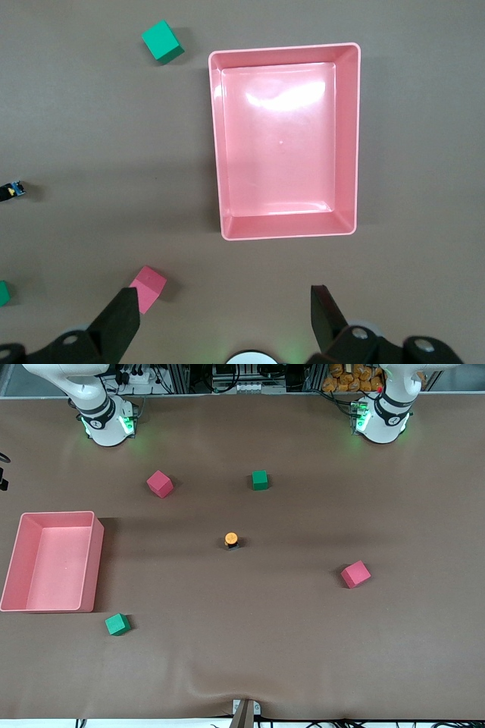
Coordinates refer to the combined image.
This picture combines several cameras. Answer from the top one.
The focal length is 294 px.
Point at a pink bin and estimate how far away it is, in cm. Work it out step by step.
Position in the image: (345, 136)
Edges: (283, 48), (295, 236)
Apparent size = sqrt((295 - 283)**2 + (236 - 48)**2) = 188 px
Real size ~ 32.5 cm
Distance from the camera = focal length * real size / apparent size = 294 * 32.5 / 188 = 50.8 cm
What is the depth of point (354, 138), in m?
0.50
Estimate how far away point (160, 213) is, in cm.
62.6
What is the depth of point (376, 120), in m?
0.57
